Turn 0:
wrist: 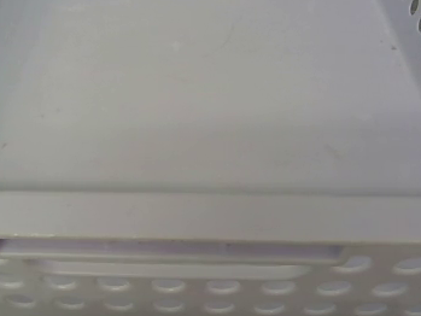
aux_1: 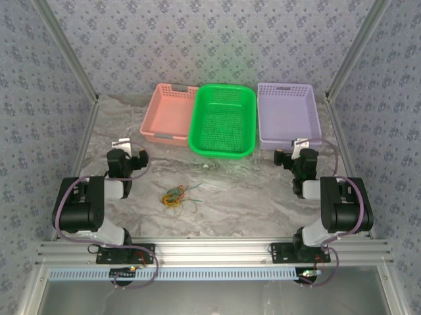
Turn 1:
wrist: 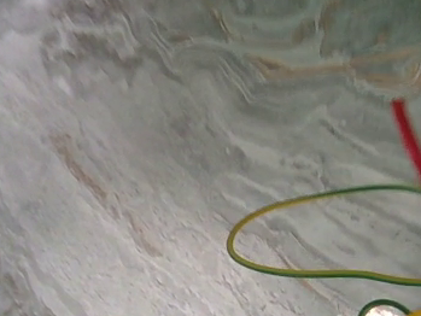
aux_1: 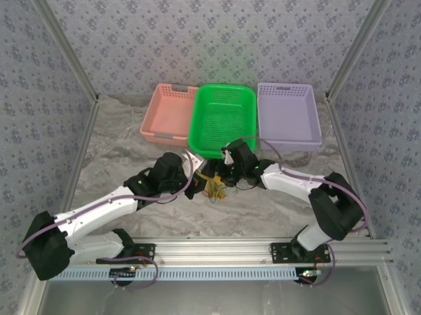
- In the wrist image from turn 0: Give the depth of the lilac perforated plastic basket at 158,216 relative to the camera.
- 87mm.
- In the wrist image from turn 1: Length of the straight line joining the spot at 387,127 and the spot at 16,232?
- 311mm.
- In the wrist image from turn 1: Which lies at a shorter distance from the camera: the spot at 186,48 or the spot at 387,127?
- The spot at 387,127.
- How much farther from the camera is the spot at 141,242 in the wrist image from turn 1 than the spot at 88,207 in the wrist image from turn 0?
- 165mm.
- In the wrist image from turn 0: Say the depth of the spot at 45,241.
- 98mm.
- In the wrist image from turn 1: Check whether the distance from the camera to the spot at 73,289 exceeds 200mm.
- Yep.
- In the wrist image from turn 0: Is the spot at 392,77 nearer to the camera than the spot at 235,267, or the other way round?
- The spot at 235,267.
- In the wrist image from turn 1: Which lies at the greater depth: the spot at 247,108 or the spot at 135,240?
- The spot at 135,240.
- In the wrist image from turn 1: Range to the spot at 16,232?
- 370mm.
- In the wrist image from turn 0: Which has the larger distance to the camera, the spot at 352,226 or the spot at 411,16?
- The spot at 411,16.
